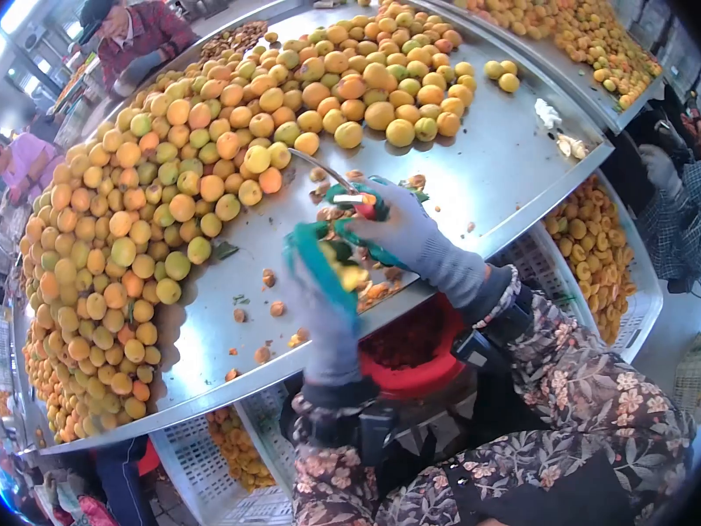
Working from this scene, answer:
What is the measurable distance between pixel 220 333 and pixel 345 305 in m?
0.243

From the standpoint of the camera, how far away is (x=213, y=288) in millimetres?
388

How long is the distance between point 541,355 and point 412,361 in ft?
1.344

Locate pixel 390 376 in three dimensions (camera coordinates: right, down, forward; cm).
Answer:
(9.0, 25.4, 56.8)

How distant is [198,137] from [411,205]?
390 millimetres

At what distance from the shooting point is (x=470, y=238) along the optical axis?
13.83 inches

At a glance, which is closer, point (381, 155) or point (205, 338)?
point (205, 338)

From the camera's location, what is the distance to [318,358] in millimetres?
238

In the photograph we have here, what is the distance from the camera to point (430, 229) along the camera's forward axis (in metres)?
0.247

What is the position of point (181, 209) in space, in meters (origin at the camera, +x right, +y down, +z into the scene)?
(-0.275, -0.086, 0.375)

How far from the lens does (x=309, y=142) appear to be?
0.410 meters

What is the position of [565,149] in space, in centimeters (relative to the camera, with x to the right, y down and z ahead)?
(41.2, -21.2, 36.1)

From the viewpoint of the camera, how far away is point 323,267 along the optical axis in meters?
0.232

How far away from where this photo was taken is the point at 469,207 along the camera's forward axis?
37.0cm

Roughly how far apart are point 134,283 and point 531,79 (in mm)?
884

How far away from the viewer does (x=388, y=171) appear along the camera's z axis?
417 millimetres

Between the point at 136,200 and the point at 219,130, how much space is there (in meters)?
0.192

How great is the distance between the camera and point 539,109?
15.32 inches

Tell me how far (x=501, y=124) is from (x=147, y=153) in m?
0.661

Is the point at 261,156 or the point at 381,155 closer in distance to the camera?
the point at 261,156
